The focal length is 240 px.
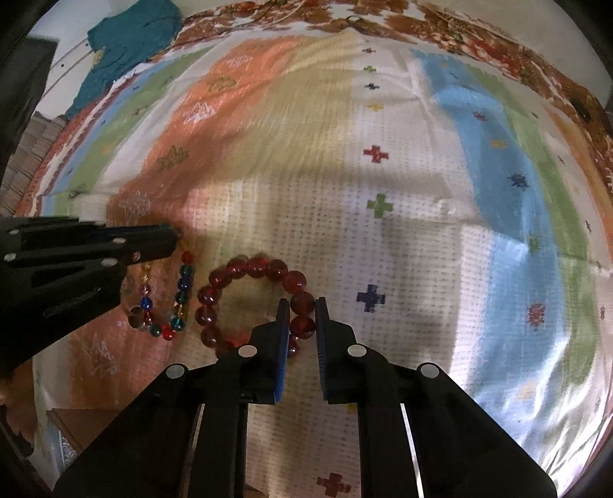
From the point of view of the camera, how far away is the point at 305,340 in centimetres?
12.3

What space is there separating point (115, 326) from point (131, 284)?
37 mm

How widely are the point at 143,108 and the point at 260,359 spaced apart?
37.7 cm

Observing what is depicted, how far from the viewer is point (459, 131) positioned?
0.17m

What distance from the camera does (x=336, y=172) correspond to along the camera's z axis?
15.3 cm

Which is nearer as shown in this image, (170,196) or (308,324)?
(308,324)

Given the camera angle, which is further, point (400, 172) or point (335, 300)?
point (400, 172)

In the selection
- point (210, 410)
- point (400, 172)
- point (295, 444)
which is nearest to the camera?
point (210, 410)

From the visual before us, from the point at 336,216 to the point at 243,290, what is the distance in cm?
7.2

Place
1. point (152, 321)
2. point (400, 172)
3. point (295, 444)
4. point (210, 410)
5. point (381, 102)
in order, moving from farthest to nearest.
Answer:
point (381, 102)
point (400, 172)
point (152, 321)
point (295, 444)
point (210, 410)

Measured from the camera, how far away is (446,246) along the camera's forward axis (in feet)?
0.40

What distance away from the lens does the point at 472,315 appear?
0.369 ft

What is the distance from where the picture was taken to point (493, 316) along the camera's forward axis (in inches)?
4.42

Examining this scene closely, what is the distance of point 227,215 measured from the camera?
0.503 ft

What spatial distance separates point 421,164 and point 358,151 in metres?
0.05

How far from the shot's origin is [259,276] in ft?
0.46

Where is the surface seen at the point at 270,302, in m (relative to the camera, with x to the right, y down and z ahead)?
(-0.020, 0.030, 0.134)

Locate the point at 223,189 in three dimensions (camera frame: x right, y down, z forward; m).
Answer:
(-0.057, -0.043, 0.153)

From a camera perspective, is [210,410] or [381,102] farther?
[381,102]

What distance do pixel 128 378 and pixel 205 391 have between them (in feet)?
0.40

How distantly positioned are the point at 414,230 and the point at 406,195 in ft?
0.08

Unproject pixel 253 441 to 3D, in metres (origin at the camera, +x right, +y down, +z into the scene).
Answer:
(-0.031, 0.111, 0.101)

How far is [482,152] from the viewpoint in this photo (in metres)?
0.16
